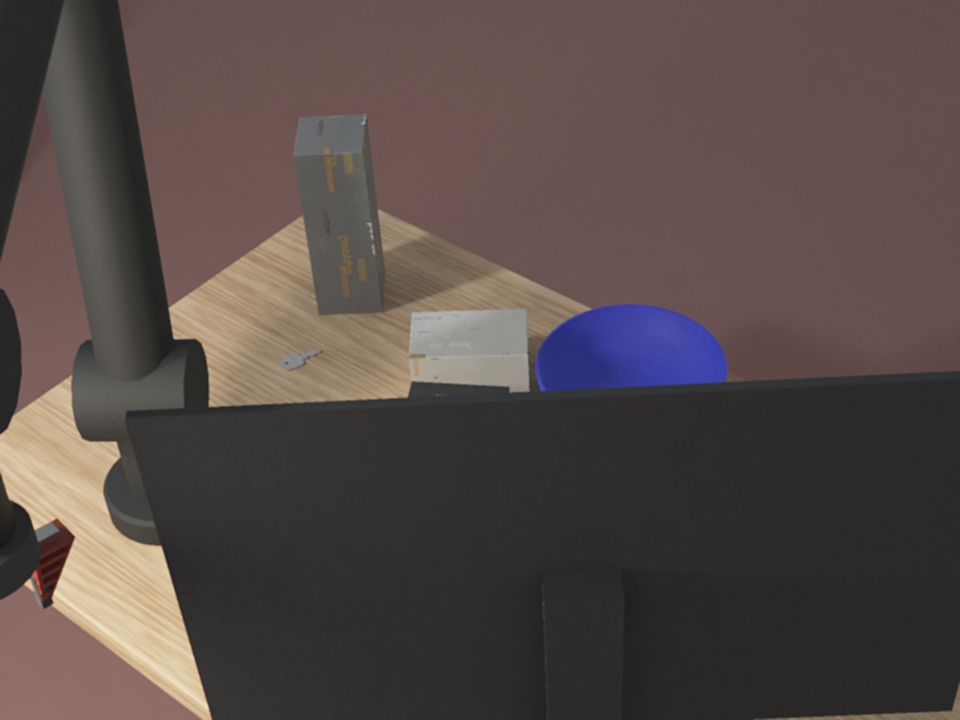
[request] how far away is the key at (297, 360) from the camera in this shot
Report lengths in meters. A rough figure will do.
[reply] About 1.6 meters
[request] Quick sanity check: the box at (340, 213) more than 2 meters out from the camera? Answer yes or no.
[reply] No
[request] How much more depth does pixel (519, 390) have than pixel (497, 714) in meters? A rough figure will do.
[reply] About 0.4 meters
